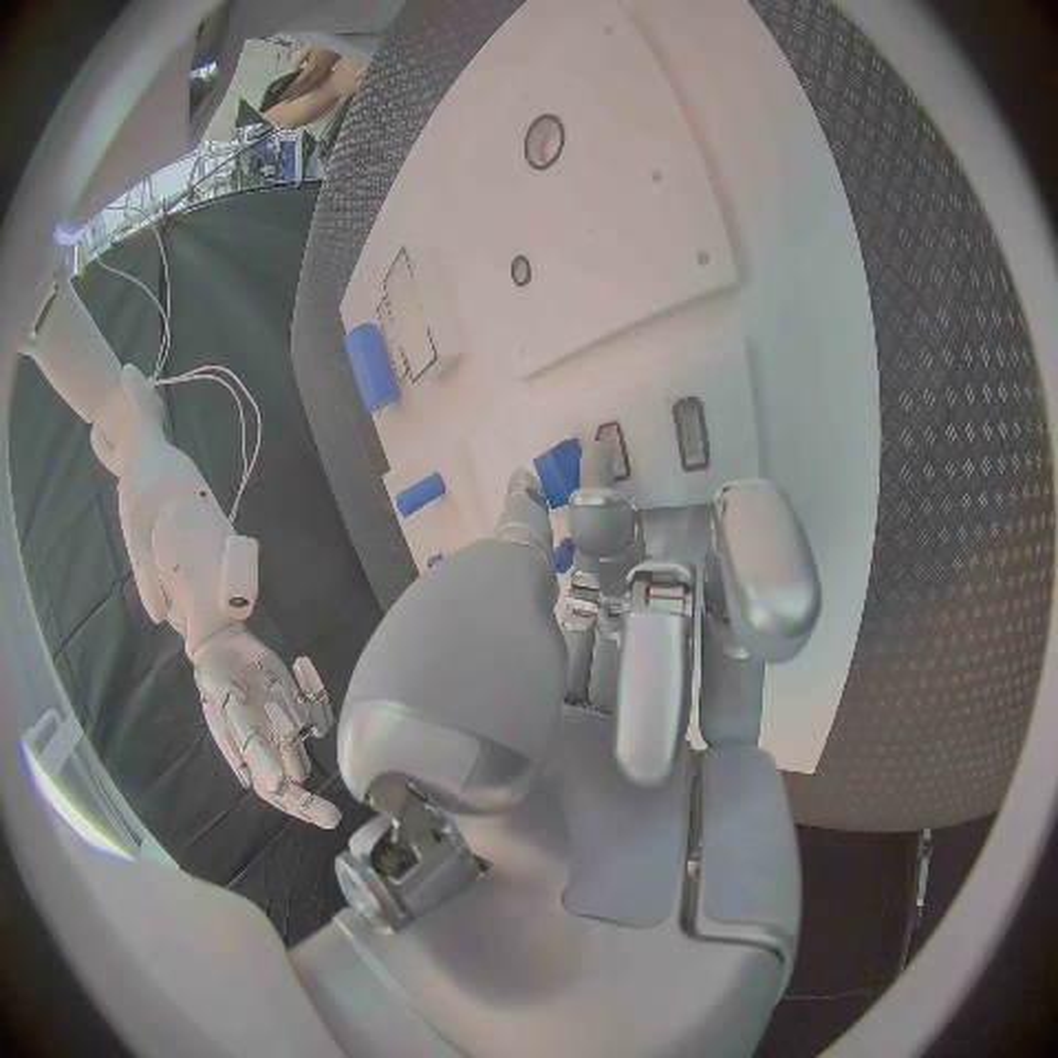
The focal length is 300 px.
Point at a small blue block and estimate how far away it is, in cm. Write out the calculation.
Position in the image: (364, 347)
Endpoints: (359, 327), (384, 407)
Size in pixels = sqrt((384 - 359)^2 + (407 - 327)^2) = 84 px
Physical size ≈ 6.3 cm
Depth = focal length * physical size / size in pixels = 300 * 6.3 / 84 = 22.5 cm
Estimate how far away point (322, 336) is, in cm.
32.9
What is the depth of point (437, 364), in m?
0.182
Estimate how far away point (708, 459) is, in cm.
10.6
